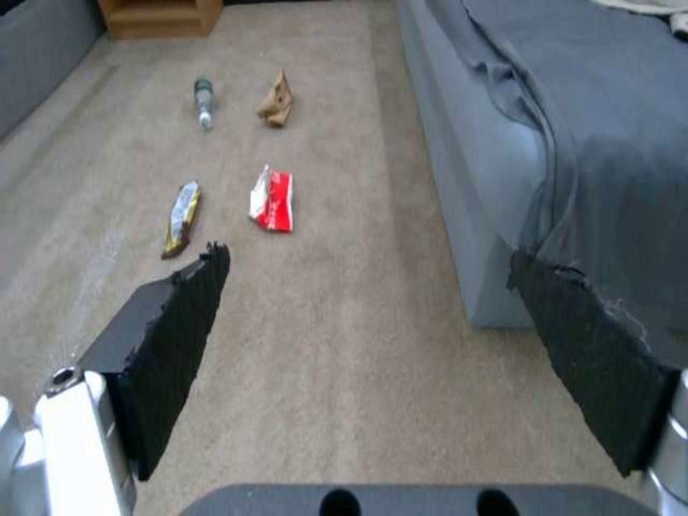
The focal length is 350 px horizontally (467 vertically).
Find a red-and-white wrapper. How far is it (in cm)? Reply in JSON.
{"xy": [273, 190], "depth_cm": 84.0}
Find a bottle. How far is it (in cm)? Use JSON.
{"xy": [201, 87], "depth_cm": 107.5}
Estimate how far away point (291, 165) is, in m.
0.935
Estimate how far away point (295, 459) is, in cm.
51.5
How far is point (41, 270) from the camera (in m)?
0.738
